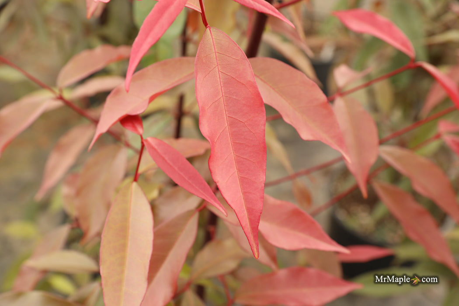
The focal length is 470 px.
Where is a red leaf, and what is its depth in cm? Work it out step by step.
Location: (232, 126)
Endpoints: (212, 27), (256, 257)
Span in pixels = sqrt((256 - 212)^2 + (257 - 27)^2) = 234 px
Actual span ≈ 9.3 cm
Depth = focal length * actual span / span in pixels = 470 * 9.3 / 234 = 18.7 cm
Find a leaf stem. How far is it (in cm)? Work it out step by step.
Location: (139, 159)
Endpoints: (135, 181), (143, 137)
Span in pixels = sqrt((143 - 135)^2 + (181 - 137)^2) = 45 px
Actual span ≈ 2.1 cm
Depth = focal length * actual span / span in pixels = 470 * 2.1 / 45 = 21.9 cm
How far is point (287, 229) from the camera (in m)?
0.237
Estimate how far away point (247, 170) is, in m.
0.187
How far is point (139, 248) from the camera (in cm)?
20.7
